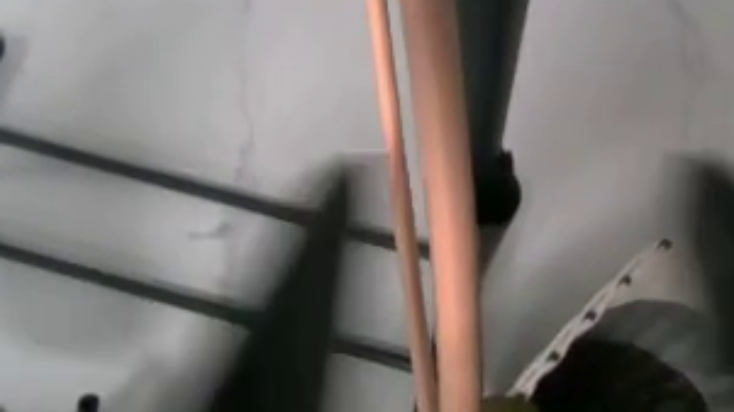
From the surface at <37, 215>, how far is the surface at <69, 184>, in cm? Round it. 6
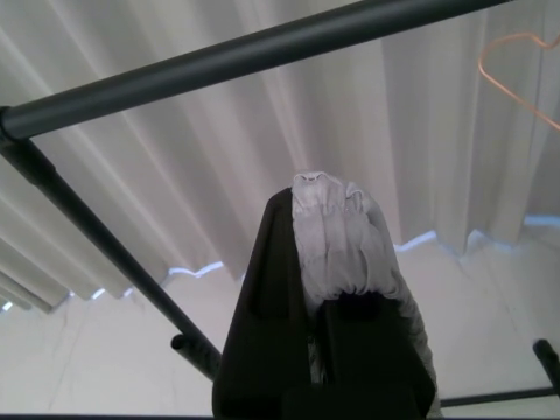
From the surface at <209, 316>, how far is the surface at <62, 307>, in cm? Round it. 72
